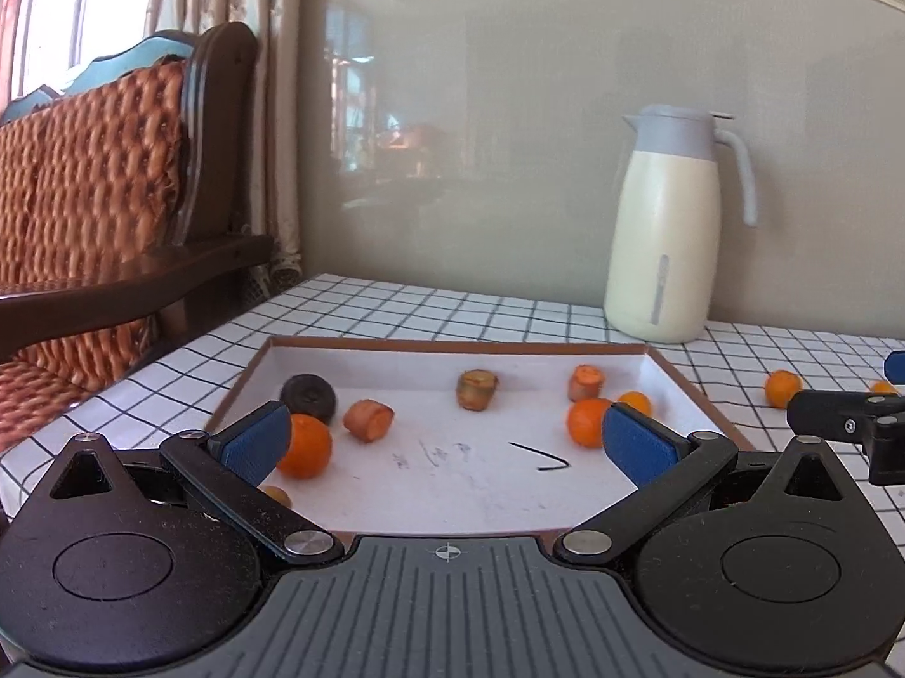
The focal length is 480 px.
Which way would a fan aimed from the cream thermos jug at the orange carrot chunk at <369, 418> push the air, right or left as seen by the camera?
left

If the orange carrot chunk tows the cream thermos jug behind it, which way is the pair heading in the image, right or left?
left

For a person standing where the camera is and facing the same way, which hand, left or right, is nearer to the dark round fruit at <306, 392>?
left

In a nearest-first ordering of the orange carrot chunk and the cream thermos jug by distance from the camera, would placing the cream thermos jug first be correct or wrong?
wrong

